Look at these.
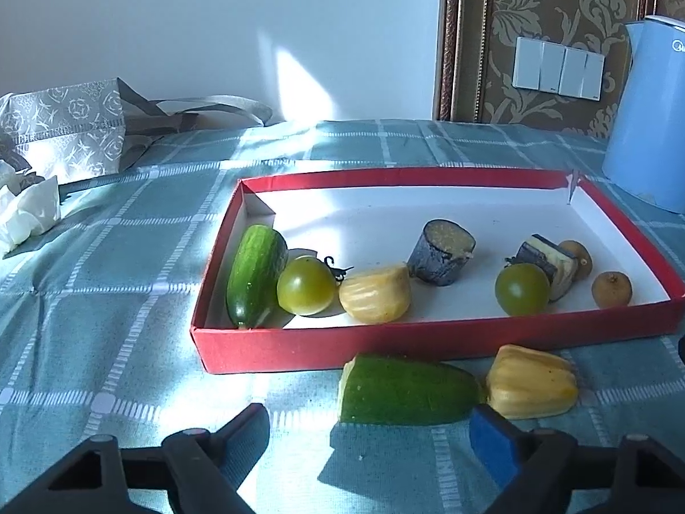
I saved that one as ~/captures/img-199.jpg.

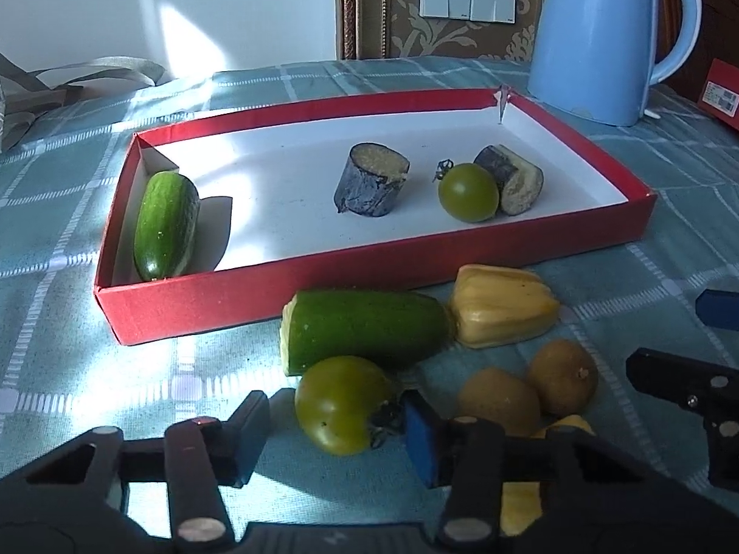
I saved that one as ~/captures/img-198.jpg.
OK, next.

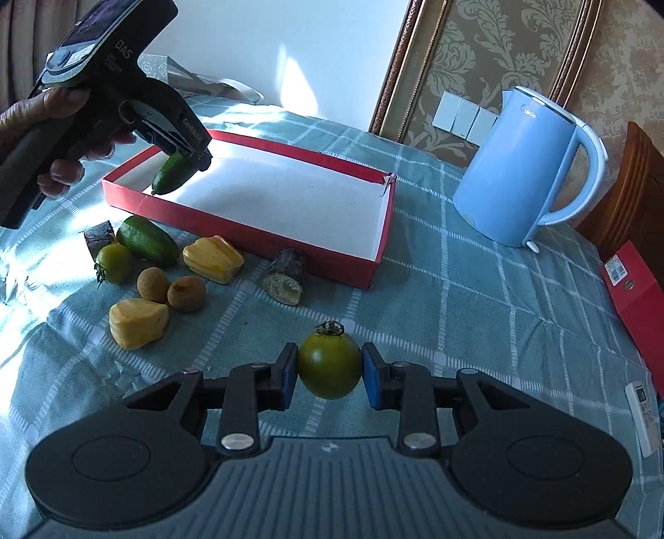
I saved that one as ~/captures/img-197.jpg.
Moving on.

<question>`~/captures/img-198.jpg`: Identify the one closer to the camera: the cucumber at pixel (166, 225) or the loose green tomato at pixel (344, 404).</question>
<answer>the loose green tomato</answer>
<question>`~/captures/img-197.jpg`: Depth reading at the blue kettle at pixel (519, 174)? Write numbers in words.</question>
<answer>three hundred sixty-six millimetres</answer>
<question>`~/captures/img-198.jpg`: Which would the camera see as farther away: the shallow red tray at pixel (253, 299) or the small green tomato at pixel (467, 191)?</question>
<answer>the small green tomato</answer>
